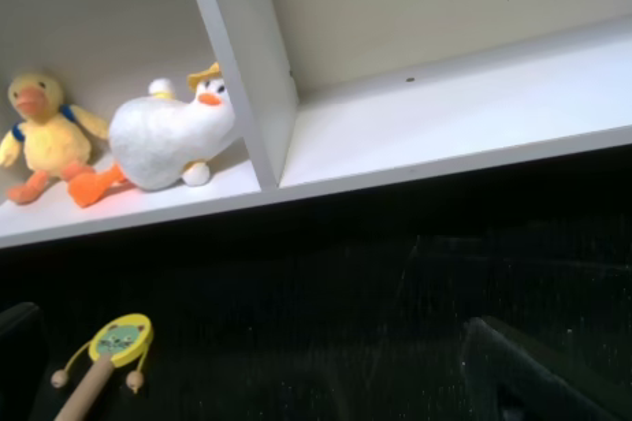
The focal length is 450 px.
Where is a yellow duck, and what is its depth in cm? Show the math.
Position in the image: (58, 149)
Endpoints: (6, 134), (89, 150)
Apparent size = sqrt((89 - 6)^2 + (150 - 134)^2) = 85 px
Actual size ≈ 8.7 cm
Distance = focal length * actual size / apparent size = 450 * 8.7 / 85 = 46.1 cm
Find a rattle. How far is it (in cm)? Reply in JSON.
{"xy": [121, 341], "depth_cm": 34.3}
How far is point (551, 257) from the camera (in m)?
0.31
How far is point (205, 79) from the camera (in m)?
0.36
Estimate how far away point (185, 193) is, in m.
0.35
